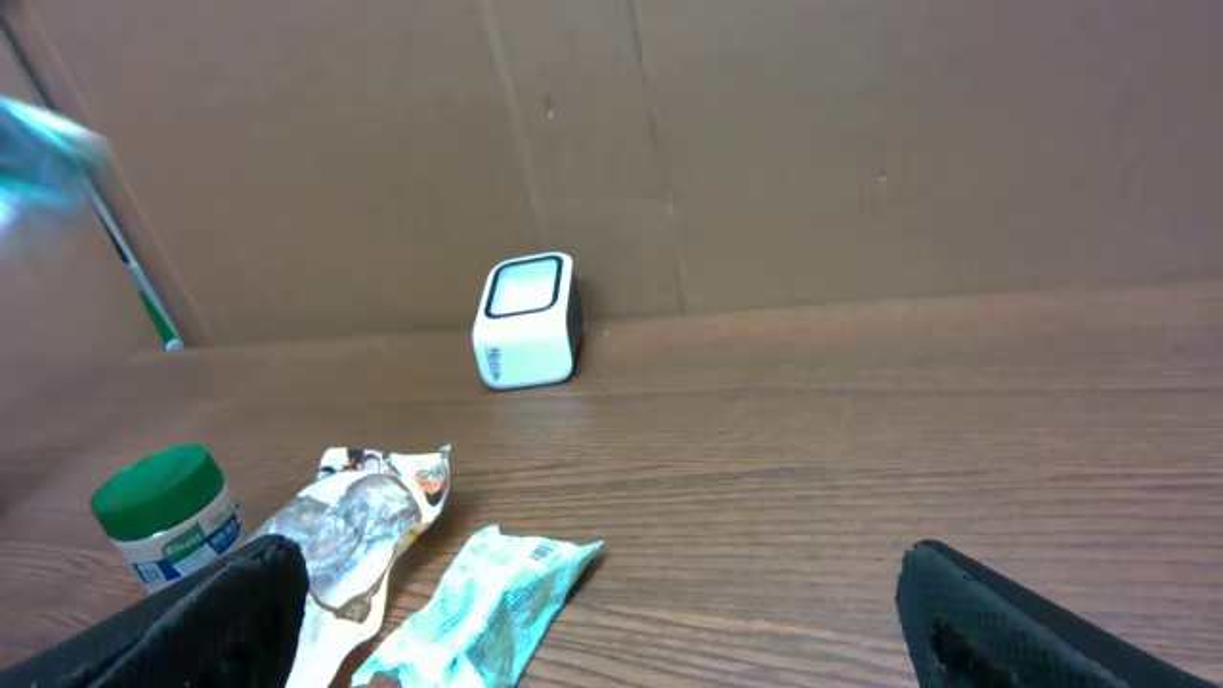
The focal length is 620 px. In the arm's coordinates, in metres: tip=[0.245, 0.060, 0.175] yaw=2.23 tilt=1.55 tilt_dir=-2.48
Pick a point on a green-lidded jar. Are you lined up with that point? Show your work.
Green-lidded jar: pixel (163, 505)
Spot straight below the gripper: below the image
Offset right in the image ≈ -0.294 m
Offset up in the image ≈ 0.214 m
Image right, in the arm's axes = (cos(yaw), sin(yaw)) = (cos(2.23), sin(2.23)) = (-0.612, 0.790)
Image up, in the arm's axes = (-sin(yaw), cos(yaw)) = (-0.790, -0.612)
Move = offset right × image right + offset up × image up = -0.294 × (-0.612, 0.790) + 0.214 × (-0.790, -0.612) = (0.011, -0.363) m
New position = tip + move = (0.245, 0.060) + (0.011, -0.363) = (0.256, -0.303) m
Distance to move = √(0.011² + (-0.363)²) = 0.363 m
Lined up (within 0.02 m)? 0.363 ≥ 0.02, so no
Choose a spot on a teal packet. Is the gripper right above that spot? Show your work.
Teal packet: pixel (465, 643)
Spot straight below the gripper: below the image
Offset right in the image ≈ -0.097 m
Offset up in the image ≈ 0.120 m
Image right, in the arm's axes = (cos(yaw), sin(yaw)) = (cos(2.23), sin(2.23)) = (-0.612, 0.790)
Image up, in the arm's axes = (-sin(yaw), cos(yaw)) = (-0.790, -0.612)
Move = offset right × image right + offset up × image up = -0.097 × (-0.612, 0.790) + 0.120 × (-0.790, -0.612) = (-0.035, -0.150) m
New position = tip + move = (0.245, 0.060) + (-0.035, -0.150) = (0.210, -0.090) m
Distance to move = √((-0.035)² + (-0.150)²) = 0.154 m
Lined up (within 0.02 m)? 0.154 ≥ 0.02, so no
